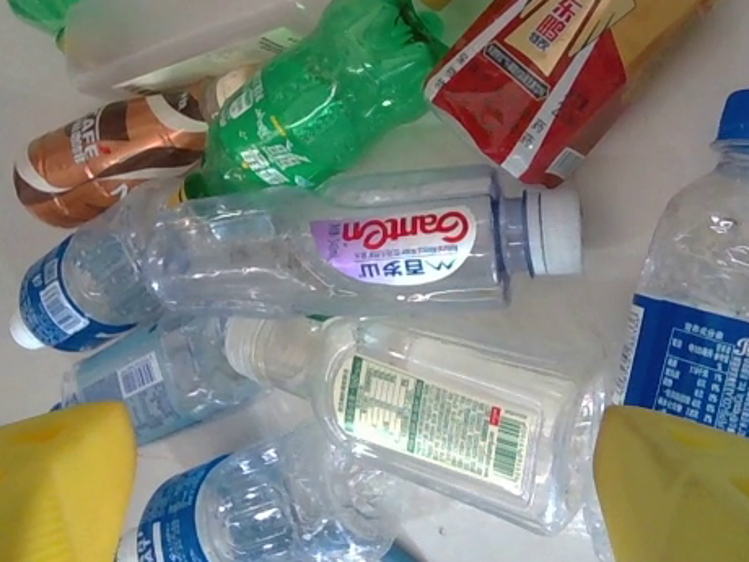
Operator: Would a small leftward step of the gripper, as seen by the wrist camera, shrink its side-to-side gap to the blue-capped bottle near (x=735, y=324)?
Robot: No.
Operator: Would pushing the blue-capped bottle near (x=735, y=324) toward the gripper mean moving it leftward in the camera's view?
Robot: Yes.
